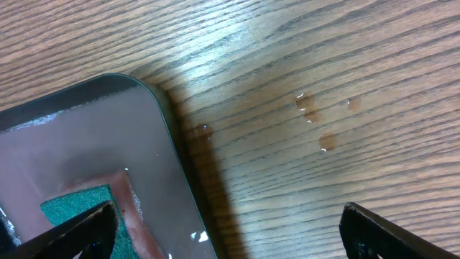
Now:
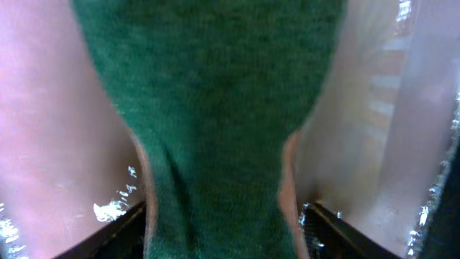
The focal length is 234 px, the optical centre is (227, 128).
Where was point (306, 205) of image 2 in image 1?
on the gripper
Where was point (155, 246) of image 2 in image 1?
out of view
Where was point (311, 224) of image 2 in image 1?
on the gripper
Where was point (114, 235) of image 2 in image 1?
on the gripper
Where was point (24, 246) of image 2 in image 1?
out of view
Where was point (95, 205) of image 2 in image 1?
out of view
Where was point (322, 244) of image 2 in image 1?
on the gripper
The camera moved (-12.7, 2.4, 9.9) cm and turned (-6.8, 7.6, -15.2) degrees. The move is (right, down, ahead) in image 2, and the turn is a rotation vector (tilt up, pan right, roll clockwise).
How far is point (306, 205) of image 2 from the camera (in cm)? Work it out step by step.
Same point in image 1: it moves with the camera, so can't triangulate
Depth by eye ~ 9.3 cm
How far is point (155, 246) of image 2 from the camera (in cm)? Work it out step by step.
Same point in image 1: out of view, so can't triangulate
Depth by eye ~ 9.0 cm
